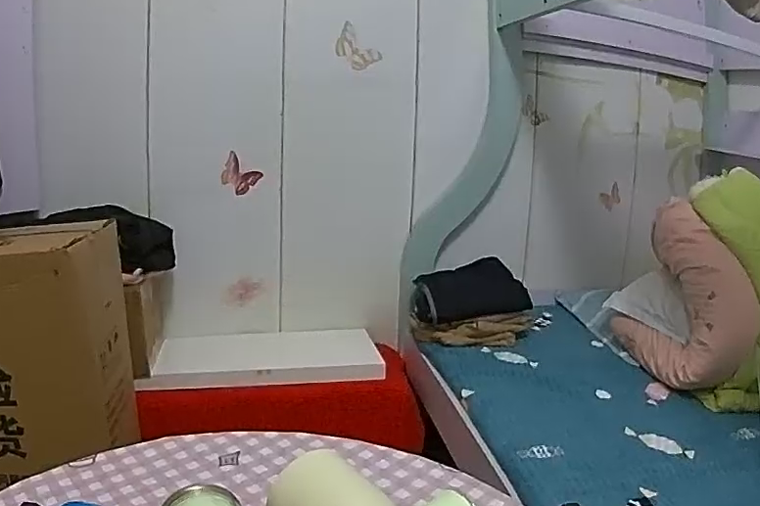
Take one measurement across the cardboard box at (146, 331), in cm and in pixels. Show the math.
Actual span ≈ 27.6 cm
Edges: (146, 274), (146, 376)
Span in the image = 376 - 274 = 102 px
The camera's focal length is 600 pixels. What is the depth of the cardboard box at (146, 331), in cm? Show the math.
Depth = focal length · actual span / span in the image = 600 · 27.6 / 102 = 162.4 cm
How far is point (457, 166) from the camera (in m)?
1.772
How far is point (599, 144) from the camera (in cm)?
175.7
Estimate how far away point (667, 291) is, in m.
1.442
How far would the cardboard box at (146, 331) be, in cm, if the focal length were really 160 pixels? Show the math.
Depth = focal length · actual span / span in the image = 160 · 27.6 / 102 = 43.3 cm
